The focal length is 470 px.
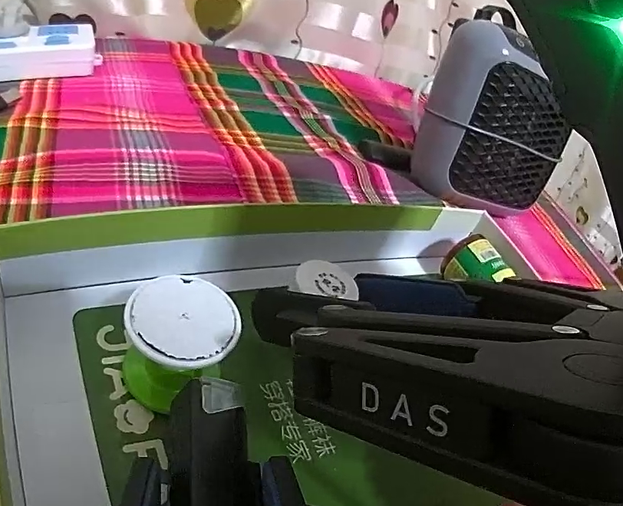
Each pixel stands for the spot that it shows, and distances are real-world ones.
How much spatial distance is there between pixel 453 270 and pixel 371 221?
51 mm

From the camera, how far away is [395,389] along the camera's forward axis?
8.1cm

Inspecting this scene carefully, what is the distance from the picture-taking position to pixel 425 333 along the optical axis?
10.3cm

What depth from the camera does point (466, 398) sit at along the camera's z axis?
7.1cm

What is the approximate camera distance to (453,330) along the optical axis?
3.98 inches

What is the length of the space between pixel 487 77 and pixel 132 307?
9.74 inches

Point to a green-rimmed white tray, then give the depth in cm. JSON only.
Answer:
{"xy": [24, 411], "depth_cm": 11.9}

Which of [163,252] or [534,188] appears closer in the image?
[163,252]

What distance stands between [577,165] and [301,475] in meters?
0.752

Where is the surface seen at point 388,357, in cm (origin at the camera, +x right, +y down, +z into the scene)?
(1.4, 1.8, 8.4)

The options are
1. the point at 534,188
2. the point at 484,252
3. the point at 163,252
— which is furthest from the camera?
the point at 534,188

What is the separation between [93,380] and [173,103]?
0.234 metres

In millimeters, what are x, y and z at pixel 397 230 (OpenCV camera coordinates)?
(42, -12, 230)

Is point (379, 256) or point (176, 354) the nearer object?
point (176, 354)

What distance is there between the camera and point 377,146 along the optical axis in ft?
1.133

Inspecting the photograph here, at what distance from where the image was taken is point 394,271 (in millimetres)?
237

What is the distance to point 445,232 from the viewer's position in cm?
25.1

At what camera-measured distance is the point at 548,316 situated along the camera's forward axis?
13.5cm
